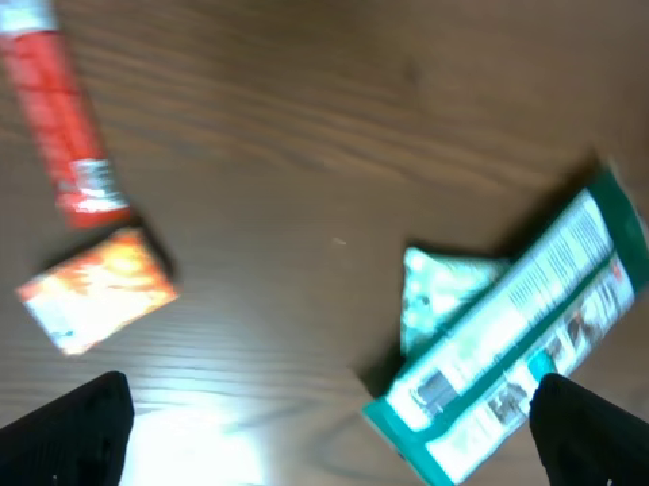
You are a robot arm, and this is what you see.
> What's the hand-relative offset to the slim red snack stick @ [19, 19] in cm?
Travel 18.8 cm to the left, 7.8 cm up and 22.7 cm forward.
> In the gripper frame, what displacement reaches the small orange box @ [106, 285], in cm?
The hand-frame displacement from the fingertips to the small orange box @ [106, 285] is 13.6 cm to the left, 7.0 cm down and 15.9 cm forward.
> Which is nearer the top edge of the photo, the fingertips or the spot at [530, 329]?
The spot at [530, 329] is nearer the top of the photo than the fingertips.
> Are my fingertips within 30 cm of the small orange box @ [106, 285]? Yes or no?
yes
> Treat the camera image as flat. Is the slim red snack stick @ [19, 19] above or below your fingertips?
In the camera image, the slim red snack stick @ [19, 19] is above the fingertips.
